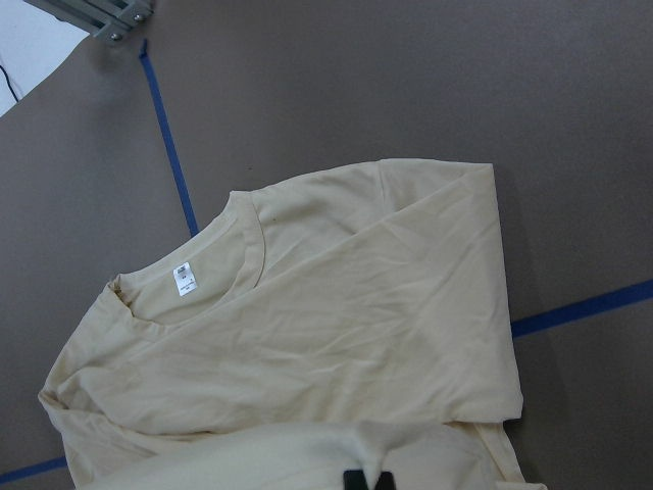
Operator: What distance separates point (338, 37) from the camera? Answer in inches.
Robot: about 14.4 in
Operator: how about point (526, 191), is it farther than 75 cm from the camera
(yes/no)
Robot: no
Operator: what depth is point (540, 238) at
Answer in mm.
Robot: about 299 mm
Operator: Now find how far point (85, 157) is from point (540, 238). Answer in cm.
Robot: about 44.0 cm
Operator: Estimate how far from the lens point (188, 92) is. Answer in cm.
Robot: about 43.1 cm
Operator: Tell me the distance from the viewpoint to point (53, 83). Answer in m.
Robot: about 0.519 m
